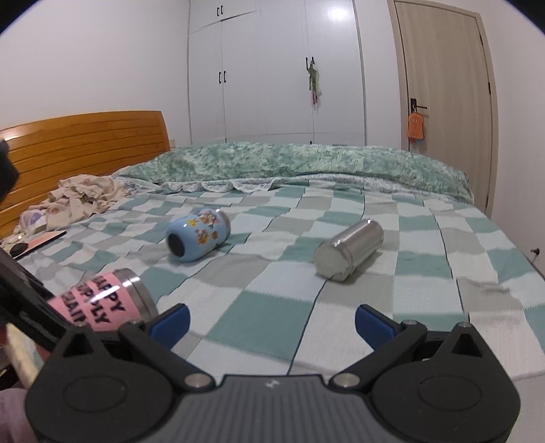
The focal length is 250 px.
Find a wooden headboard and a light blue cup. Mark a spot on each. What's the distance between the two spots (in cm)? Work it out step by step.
Wooden headboard: pixel (116, 150), depth ≈ 151.3 cm
Light blue cup: pixel (191, 235), depth ≈ 42.1 cm
Offset across the image ≈ 124.8 cm
Depth offset = 151.3 − 42.1 = 109.2 cm
Straight-line distance = √(offset across the image² + depth offset²) = √(124.8² + 109.2²) = 165.8 cm
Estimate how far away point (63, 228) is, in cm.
71.8
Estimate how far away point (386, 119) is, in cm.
175.8
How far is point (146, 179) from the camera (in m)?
1.23
